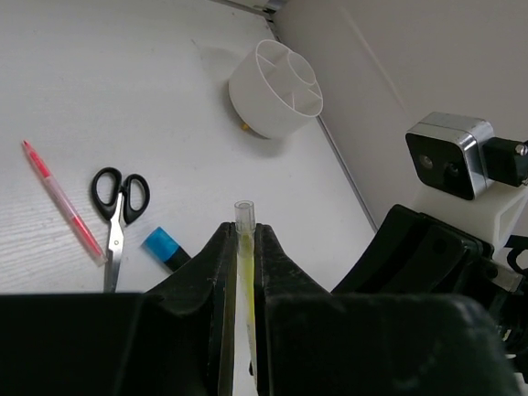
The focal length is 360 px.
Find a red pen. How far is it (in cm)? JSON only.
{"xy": [88, 240], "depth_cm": 35.2}
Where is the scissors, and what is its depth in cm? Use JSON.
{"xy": [110, 209], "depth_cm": 37.9}
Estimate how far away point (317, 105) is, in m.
0.598
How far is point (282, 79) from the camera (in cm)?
56.1
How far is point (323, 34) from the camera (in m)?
0.823
